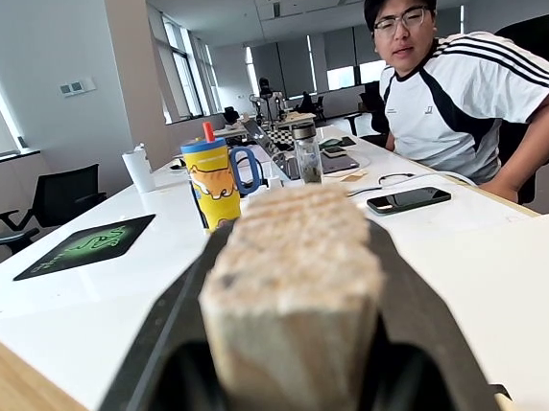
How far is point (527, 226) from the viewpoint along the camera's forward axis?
42.4 centimetres

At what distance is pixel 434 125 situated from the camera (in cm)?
88.5

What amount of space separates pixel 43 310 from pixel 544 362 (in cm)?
68.6

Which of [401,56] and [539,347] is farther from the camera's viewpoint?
[401,56]

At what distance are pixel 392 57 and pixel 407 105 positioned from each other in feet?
0.519

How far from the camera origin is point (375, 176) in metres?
0.838

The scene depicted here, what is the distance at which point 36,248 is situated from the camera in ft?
2.812

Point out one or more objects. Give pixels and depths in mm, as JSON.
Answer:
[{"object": "short wooden bar", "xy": [292, 272], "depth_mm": 62}]

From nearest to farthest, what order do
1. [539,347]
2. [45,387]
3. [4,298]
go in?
[45,387] < [539,347] < [4,298]

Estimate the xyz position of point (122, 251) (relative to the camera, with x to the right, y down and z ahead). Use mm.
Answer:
(-354, 108, 703)

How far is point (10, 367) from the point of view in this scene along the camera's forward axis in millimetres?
119

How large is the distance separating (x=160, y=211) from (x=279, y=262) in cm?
97.9

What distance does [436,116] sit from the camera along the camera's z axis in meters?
0.873

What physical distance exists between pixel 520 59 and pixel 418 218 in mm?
559

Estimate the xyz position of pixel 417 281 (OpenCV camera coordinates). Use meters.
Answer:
(0.033, 0.017, 0.065)

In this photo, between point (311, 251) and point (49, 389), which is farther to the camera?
point (49, 389)

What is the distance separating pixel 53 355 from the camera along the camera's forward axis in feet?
1.295

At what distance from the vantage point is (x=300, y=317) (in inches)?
2.18
